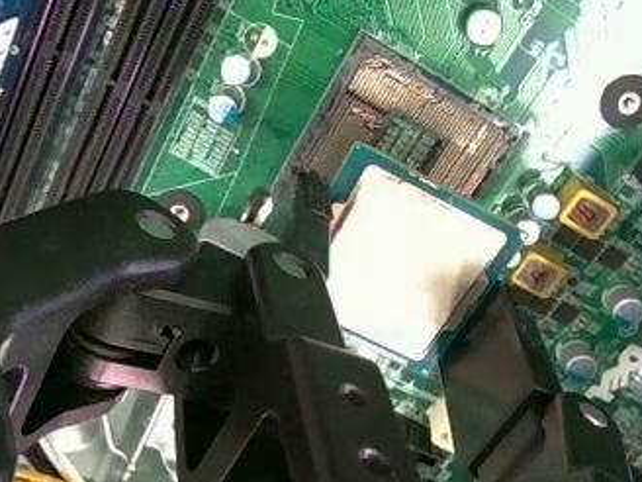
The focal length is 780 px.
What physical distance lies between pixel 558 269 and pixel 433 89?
5.2cm

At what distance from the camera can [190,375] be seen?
0.107m

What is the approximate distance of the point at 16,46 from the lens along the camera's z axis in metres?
0.163

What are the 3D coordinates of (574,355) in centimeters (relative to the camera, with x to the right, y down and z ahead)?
(6.5, 2.9, 19.6)

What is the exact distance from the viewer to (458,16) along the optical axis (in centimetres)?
16.8

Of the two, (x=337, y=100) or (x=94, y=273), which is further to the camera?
(x=337, y=100)

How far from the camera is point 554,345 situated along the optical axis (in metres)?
0.201

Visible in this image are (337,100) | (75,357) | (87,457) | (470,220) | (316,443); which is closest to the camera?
(316,443)

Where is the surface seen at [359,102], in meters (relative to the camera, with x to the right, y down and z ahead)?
(0.009, -0.030, 0.175)

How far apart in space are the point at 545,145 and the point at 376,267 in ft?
0.188

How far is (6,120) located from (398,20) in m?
0.088

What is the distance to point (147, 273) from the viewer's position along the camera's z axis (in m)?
0.099

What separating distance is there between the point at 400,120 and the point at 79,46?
70 millimetres

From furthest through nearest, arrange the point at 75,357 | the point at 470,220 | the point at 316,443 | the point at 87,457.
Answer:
the point at 87,457 > the point at 470,220 > the point at 75,357 > the point at 316,443

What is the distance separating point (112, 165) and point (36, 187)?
20 millimetres

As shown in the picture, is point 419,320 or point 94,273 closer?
point 94,273

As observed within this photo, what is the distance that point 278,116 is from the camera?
179mm

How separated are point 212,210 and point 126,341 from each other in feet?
0.289

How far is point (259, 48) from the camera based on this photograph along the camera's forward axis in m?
0.172

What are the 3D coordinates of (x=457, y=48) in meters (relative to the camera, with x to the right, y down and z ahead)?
(0.029, -0.041, 0.171)

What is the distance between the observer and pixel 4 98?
0.561 ft

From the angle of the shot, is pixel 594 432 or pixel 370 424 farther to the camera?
pixel 594 432

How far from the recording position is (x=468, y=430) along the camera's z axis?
5.31 inches
